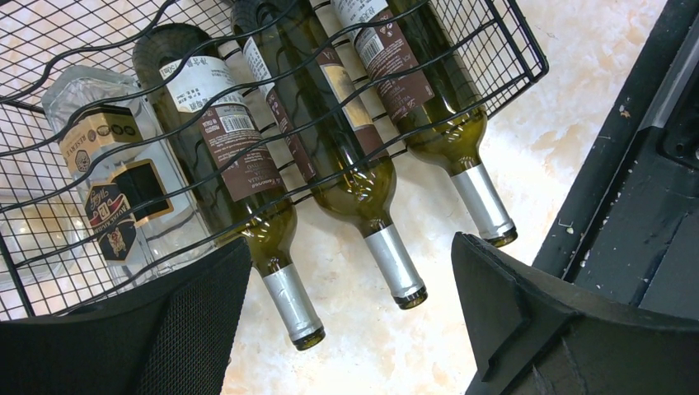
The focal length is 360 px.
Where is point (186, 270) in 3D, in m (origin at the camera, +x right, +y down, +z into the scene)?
(-0.049, 0.021, 0.102)

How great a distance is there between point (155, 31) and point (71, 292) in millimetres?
279

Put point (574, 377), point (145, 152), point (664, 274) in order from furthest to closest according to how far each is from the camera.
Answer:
point (664, 274), point (145, 152), point (574, 377)

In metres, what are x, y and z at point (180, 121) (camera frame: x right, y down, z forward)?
(-0.139, -0.061, 0.282)

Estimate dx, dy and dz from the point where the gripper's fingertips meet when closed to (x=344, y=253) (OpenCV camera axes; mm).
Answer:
(-10, 37, 206)

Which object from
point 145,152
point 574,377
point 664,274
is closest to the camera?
point 574,377

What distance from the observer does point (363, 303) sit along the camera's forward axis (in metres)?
0.353

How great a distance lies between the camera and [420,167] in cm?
35.4

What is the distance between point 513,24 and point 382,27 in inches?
6.38

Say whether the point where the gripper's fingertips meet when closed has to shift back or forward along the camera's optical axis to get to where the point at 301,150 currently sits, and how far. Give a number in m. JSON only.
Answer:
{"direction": "forward", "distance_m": 0.138}

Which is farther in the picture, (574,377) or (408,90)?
(408,90)

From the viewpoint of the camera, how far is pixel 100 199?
0.942 ft

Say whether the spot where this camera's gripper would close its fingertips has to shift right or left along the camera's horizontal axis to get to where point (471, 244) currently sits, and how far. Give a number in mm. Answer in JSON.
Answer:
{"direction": "right", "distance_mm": 43}

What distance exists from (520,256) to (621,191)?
0.381 ft

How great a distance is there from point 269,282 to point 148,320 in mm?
229

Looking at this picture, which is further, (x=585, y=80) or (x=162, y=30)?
(x=585, y=80)

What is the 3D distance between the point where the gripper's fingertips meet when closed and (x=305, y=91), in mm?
171

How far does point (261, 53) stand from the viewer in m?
0.285

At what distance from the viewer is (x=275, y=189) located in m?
0.294

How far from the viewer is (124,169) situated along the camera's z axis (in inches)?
11.19

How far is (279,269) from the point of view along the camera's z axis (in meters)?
0.295

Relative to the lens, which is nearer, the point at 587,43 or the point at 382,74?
the point at 382,74

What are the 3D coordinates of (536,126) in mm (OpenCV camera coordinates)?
(179, -71, 350)

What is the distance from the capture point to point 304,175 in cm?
29.4

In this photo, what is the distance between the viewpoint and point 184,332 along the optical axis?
0.088 meters

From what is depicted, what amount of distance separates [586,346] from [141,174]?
319 millimetres

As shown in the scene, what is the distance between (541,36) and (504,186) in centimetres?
15.5
